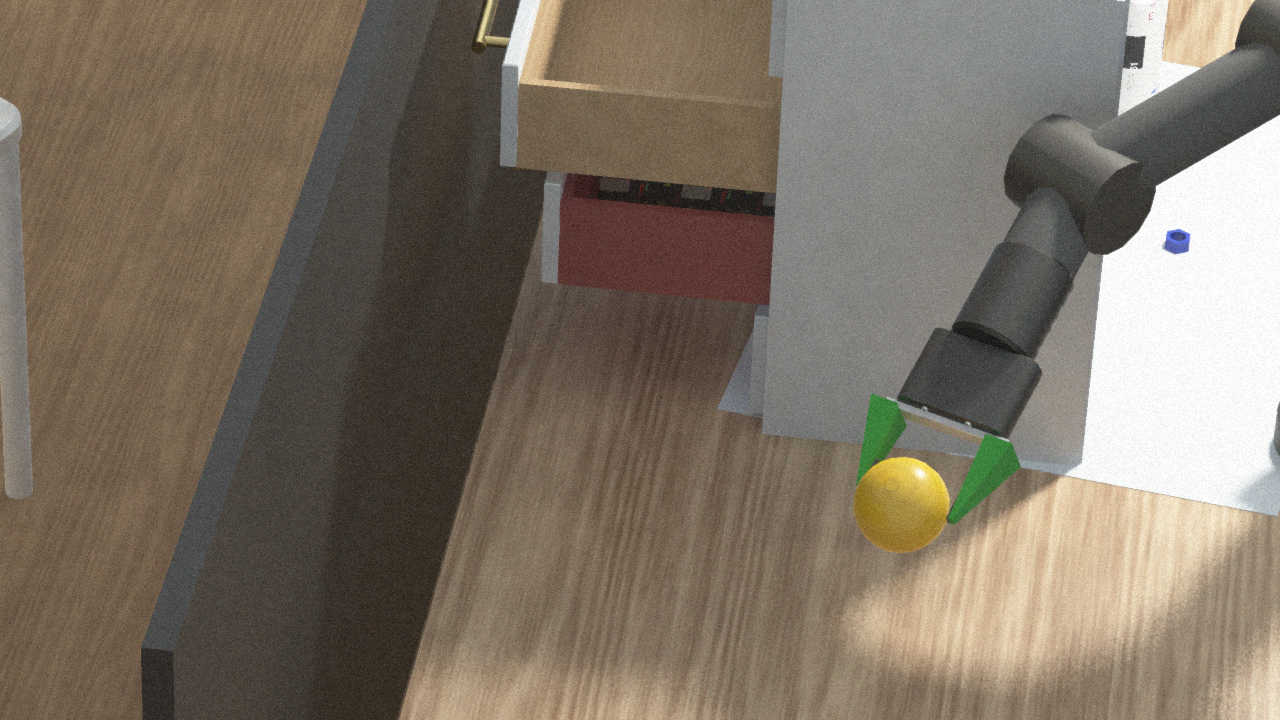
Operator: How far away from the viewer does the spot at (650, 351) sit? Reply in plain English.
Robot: It's roughly 13.5 ft from the lens.
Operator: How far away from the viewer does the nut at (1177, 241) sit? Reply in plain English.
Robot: It's roughly 13.9 ft from the lens.
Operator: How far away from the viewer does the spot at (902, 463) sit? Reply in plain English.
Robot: It's roughly 12.0 ft from the lens.
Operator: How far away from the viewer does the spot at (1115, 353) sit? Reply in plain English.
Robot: It's roughly 13.5 ft from the lens.
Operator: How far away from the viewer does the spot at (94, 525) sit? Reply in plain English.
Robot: It's roughly 17.9 ft from the lens.
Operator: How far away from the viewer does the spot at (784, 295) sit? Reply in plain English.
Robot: It's roughly 12.9 ft from the lens.
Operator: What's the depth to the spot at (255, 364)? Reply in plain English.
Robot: Maybe 11.4 ft.
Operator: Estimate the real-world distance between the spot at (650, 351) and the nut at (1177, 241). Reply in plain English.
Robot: approx 1.5 ft
